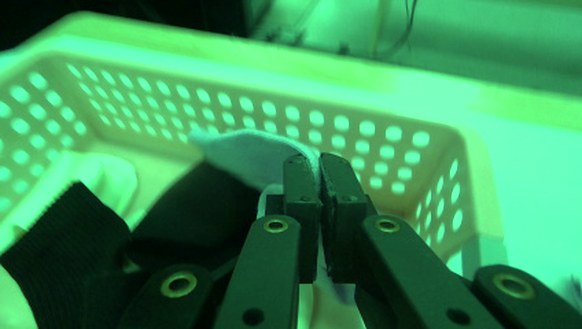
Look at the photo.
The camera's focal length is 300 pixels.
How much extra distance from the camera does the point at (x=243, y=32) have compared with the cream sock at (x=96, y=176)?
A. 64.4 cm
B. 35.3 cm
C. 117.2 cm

C

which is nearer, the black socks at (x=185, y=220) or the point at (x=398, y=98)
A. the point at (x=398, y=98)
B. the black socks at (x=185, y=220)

B

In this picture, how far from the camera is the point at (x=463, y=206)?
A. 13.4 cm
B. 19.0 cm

A

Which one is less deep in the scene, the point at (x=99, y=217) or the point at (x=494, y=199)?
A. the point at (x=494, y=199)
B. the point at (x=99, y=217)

A

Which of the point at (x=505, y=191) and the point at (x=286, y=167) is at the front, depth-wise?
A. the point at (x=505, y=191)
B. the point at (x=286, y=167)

B

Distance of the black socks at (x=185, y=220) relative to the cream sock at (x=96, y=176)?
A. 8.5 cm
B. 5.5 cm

A

